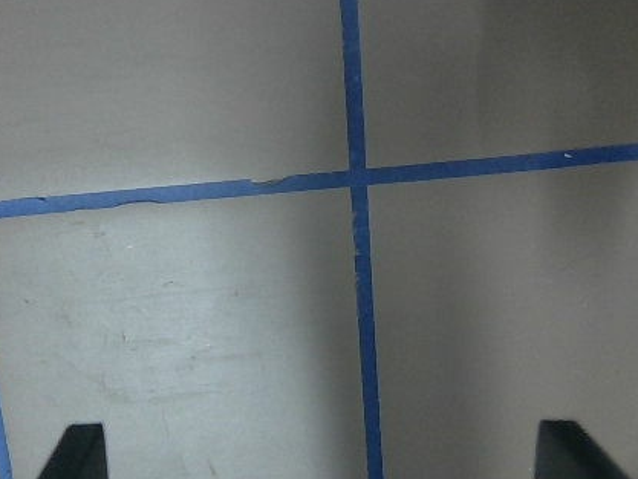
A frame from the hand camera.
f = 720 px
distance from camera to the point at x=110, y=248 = 42.5 cm.
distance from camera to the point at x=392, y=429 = 45.6 cm.
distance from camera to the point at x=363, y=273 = 43.6 cm.
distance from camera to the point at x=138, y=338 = 43.6 cm.
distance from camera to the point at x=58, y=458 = 12.3 cm.
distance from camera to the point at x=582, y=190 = 43.5 cm.
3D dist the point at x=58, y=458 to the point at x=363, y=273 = 32.2 cm.
